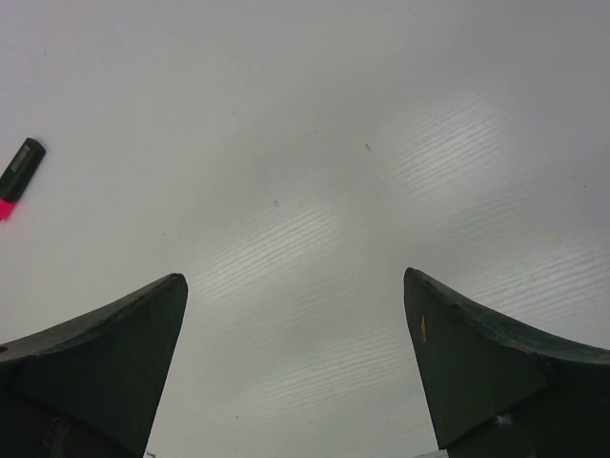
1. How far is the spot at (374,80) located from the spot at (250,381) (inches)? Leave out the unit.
11.0
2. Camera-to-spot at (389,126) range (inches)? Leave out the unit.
11.7
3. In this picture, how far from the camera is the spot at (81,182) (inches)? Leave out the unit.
15.5
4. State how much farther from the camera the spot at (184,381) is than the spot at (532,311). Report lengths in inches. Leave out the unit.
3.6
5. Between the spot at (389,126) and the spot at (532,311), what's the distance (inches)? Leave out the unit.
6.9
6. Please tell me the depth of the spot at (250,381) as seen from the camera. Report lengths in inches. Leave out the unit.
13.5
